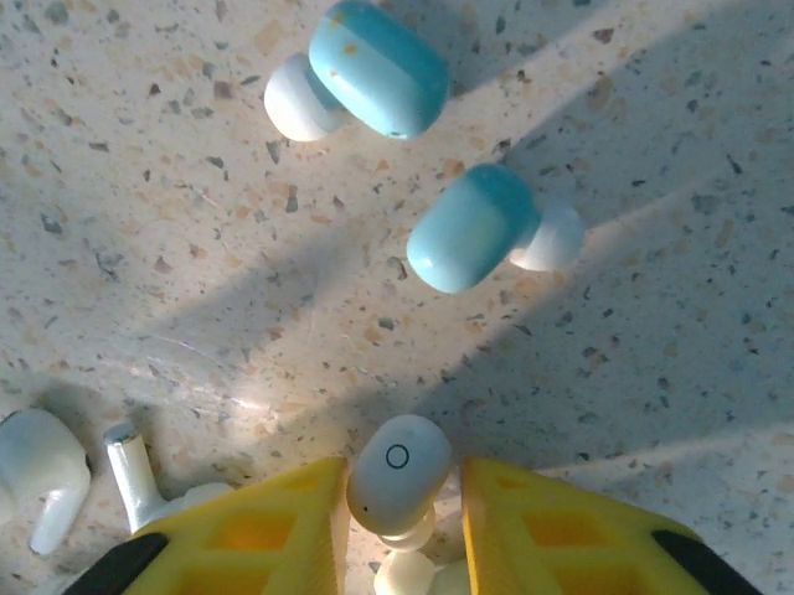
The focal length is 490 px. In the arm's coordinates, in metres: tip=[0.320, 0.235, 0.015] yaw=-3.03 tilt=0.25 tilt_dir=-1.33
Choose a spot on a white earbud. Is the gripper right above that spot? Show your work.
White earbud: at (397, 462)
Spot straight below the gripper: (406, 482)
Error right in the picture ≈ -0.001 m
Error up in the picture ≈ 0.008 m
Picture right, in the arm's axes = (cos(yaw), sin(yaw)) = (cos(-3.03), sin(-3.03)) = (-0.994, -0.111)
Picture up, in the arm's axes = (-sin(yaw), cos(yaw)) = (0.111, -0.994)
Move = error right × picture right + error up × picture up = -0.001 × (-0.994, -0.111) + 0.008 × (0.111, -0.994) = (0.002, -0.008) m
Target = tip + move = (0.320, 0.235) + (0.002, -0.008) = (0.322, 0.227) m
Distance to move = √(0.002² + (-0.008)²) = 0.008 m
Lined up (within 0.02 m)? 0.008 < 0.02, so yes
